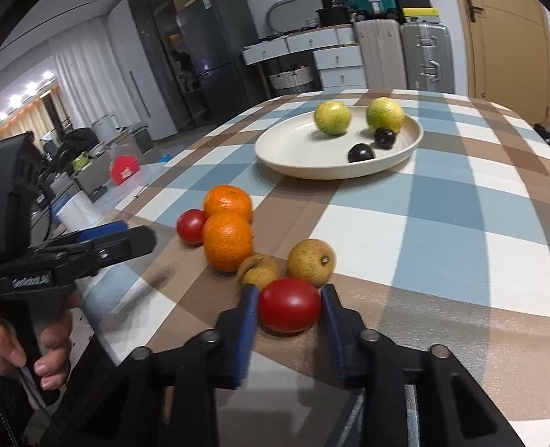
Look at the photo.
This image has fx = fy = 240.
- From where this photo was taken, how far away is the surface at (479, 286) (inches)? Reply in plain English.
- Seen from the camera, the surface at (479, 286) lies at a depth of 3.9 in.
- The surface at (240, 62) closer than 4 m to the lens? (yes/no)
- Yes.
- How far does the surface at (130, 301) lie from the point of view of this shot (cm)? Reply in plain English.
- The camera is separated from the surface at (130, 301) by 17.3 cm.
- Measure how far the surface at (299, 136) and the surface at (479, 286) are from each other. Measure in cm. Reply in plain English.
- The vector from the surface at (299, 136) to the surface at (479, 286) has a length of 28.5 cm.
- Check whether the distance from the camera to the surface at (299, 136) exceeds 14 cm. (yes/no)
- Yes.
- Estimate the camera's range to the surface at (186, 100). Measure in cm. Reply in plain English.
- The distance from the camera to the surface at (186, 100) is 242.5 cm.
